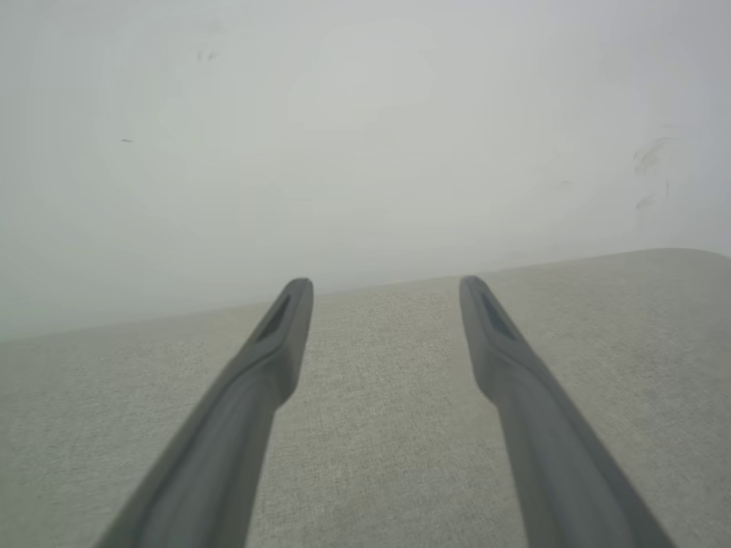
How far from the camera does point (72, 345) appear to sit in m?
0.370

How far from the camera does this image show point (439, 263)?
0.633 metres

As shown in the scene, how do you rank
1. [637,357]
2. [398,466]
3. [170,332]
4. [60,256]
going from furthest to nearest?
[60,256] → [170,332] → [637,357] → [398,466]

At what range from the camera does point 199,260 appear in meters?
0.547

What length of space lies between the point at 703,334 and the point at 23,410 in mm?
577

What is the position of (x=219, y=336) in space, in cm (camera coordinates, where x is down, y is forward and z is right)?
(5.9, 36.8, -13.7)

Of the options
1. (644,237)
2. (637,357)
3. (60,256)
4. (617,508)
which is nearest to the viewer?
(617,508)

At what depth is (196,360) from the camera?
33.2 cm

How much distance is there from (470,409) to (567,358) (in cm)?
10.7

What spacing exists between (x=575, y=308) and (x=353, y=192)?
0.333 meters

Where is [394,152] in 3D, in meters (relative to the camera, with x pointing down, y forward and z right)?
(-0.177, 0.536, 0.043)

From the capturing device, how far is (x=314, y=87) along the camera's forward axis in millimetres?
479

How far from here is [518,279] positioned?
0.443 metres

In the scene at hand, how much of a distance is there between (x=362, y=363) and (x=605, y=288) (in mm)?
305

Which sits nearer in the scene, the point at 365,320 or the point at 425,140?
the point at 365,320

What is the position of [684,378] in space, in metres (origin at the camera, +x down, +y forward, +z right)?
(0.084, 0.271, 0.254)

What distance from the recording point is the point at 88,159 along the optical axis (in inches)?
18.37

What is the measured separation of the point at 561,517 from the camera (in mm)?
52

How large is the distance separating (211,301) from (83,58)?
33.0 cm

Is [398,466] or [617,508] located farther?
[398,466]

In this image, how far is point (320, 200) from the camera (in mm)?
544

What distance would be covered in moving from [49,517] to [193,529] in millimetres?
234
